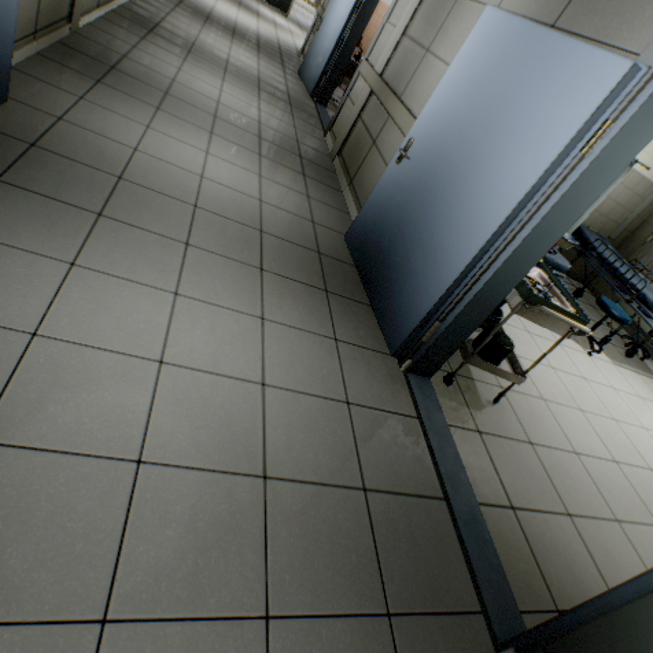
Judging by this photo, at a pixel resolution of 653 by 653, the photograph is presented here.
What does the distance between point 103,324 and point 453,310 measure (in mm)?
1883

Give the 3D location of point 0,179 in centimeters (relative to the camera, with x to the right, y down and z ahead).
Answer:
(-175, -80, 243)

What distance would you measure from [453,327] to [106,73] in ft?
12.9

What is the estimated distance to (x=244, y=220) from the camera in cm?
336

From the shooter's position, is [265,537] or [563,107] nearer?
[265,537]

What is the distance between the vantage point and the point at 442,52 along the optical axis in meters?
3.64

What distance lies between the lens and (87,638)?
1.33m

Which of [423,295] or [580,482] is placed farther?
[580,482]

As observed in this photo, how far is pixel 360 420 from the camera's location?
7.98 ft

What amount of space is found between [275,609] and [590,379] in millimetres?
4113

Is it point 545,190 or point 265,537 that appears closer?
point 265,537

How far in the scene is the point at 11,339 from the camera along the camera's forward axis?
1.83 meters

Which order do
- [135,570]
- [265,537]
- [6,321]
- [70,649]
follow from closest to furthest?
1. [70,649]
2. [135,570]
3. [265,537]
4. [6,321]

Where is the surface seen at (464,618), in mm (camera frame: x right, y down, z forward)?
(587, 1218, 1905)

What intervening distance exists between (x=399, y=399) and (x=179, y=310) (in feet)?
4.55

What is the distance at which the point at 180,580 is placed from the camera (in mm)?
1526

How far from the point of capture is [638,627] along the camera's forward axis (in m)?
1.41

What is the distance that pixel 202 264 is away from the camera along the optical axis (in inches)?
108

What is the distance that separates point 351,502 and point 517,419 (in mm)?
1760

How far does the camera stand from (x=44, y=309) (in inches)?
78.5

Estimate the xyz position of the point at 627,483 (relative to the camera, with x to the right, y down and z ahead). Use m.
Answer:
(2.32, 1.20, 3.32)

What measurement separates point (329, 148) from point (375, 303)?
3327mm

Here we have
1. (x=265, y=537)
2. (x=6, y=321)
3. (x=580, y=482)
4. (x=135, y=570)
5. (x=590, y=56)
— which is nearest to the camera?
(x=135, y=570)
